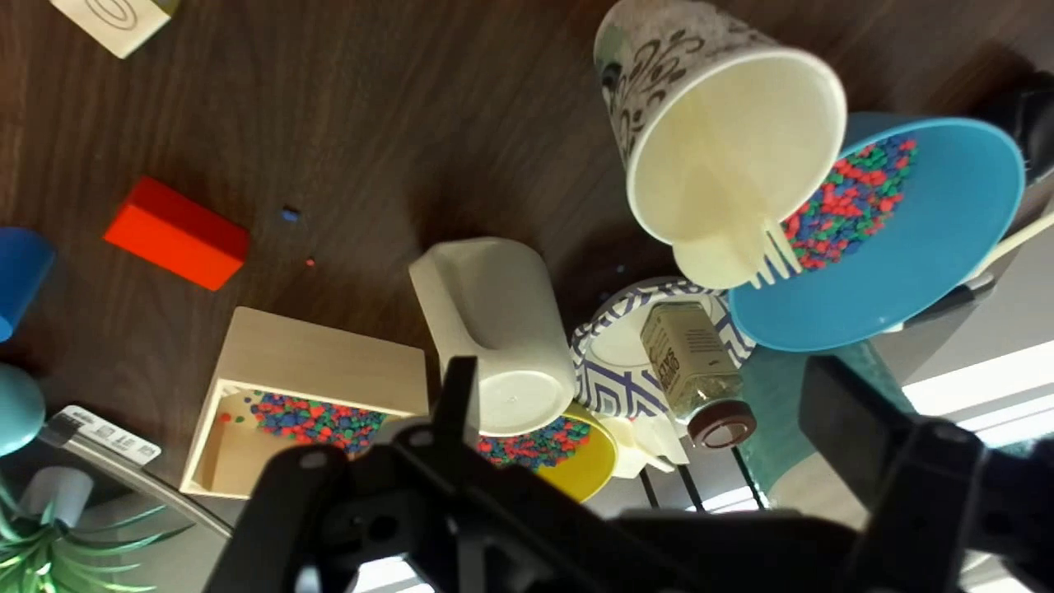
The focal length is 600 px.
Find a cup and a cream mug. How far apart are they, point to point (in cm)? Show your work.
Cup: at (650, 78), depth: about 24.2 cm
Cream mug: at (502, 321), depth: about 34.9 cm
Gap across the image: about 12.0 cm
Depth gap = 34.9 - 24.2 = 10.7 cm
Total distance = sqrt(gap across the image^2 + depth gap^2) = sqrt(12.0^2 + 10.7^2) = 16.1 cm
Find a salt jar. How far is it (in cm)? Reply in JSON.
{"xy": [692, 354], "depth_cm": 42.6}
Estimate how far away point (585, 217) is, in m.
0.405
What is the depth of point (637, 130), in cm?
23.7
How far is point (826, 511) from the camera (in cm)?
39.5
